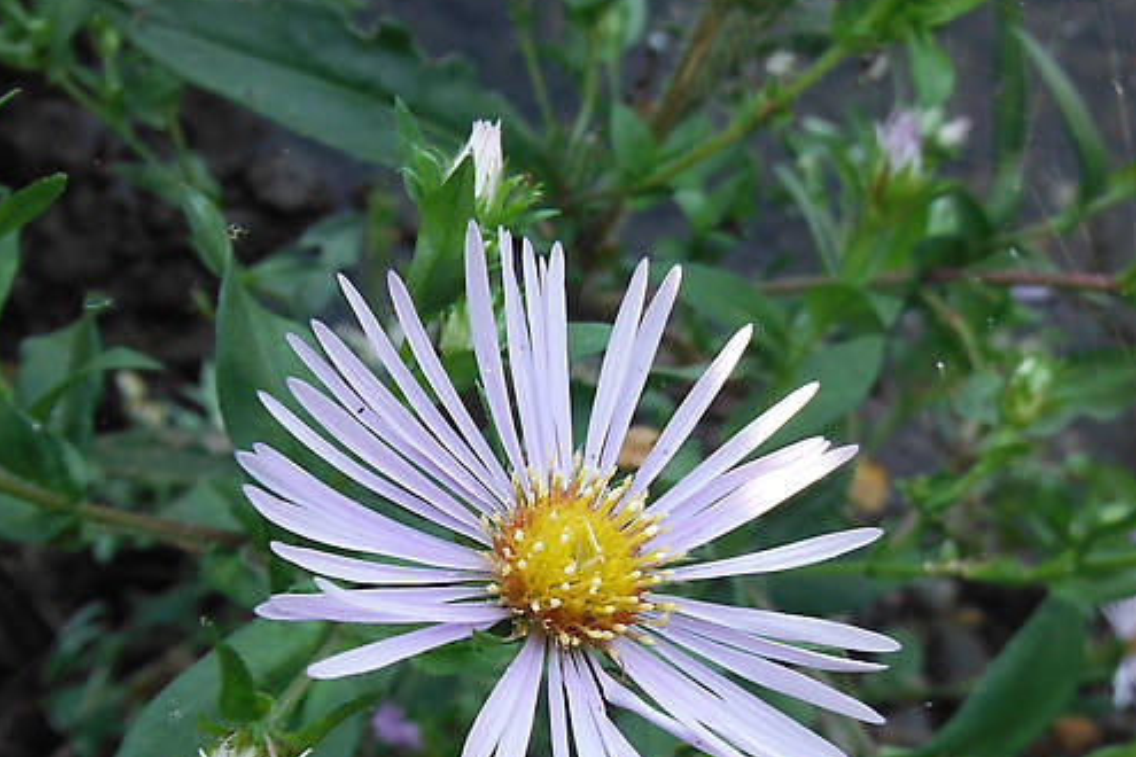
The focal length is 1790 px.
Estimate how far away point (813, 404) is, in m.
0.126
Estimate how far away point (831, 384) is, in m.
0.126
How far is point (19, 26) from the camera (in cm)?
14.6
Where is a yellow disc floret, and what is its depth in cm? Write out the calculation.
Location: (577, 558)
Opposite edges: (540, 482), (613, 636)
Apparent size = sqrt((613 - 540)^2 + (636 - 482)^2) = 170 px
Physical size: about 1.1 cm
Depth = focal length * physical size / apparent size = 1790 * 1.1 / 170 = 11.6 cm
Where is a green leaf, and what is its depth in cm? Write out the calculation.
Location: (308, 67)
Opposite edges: (134, 17), (519, 118)
Apparent size = sqrt((519 - 134)^2 + (118 - 17)^2) = 398 px
Physical size: about 3.0 cm
Depth = focal length * physical size / apparent size = 1790 * 3.0 / 398 = 13.5 cm
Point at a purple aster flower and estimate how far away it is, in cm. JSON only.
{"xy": [561, 547], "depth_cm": 10.9}
